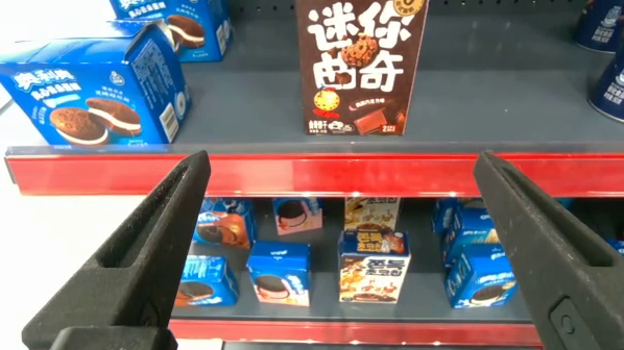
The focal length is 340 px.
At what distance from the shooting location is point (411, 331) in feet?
1.884

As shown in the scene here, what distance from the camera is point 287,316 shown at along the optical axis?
583 mm

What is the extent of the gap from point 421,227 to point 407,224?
0.091 ft

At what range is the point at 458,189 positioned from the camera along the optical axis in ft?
1.001

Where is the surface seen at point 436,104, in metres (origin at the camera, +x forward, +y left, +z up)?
(0.335, -0.124, 0.070)

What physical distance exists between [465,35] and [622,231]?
1.754 ft

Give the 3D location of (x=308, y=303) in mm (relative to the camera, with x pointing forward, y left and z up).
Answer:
(590, 6, -226)

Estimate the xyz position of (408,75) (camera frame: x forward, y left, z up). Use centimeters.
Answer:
(26.6, -7.6, 7.8)

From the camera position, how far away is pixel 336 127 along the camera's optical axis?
30.3 centimetres

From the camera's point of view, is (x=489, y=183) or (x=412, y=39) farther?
(x=412, y=39)

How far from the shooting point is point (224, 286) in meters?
0.561

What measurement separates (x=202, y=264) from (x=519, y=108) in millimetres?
494

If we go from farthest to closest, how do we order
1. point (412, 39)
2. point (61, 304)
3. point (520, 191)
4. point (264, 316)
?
point (264, 316)
point (412, 39)
point (520, 191)
point (61, 304)

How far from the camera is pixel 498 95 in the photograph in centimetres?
34.3

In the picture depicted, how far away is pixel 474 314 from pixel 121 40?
63.5cm

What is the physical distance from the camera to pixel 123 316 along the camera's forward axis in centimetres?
6.8

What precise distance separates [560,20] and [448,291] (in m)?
0.452

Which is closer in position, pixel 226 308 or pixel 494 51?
pixel 494 51

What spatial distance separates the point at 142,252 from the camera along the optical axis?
0.265 feet

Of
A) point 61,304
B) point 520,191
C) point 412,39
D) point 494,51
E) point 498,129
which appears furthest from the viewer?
point 494,51

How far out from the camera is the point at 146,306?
77mm

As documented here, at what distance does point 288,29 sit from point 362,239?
0.323 meters
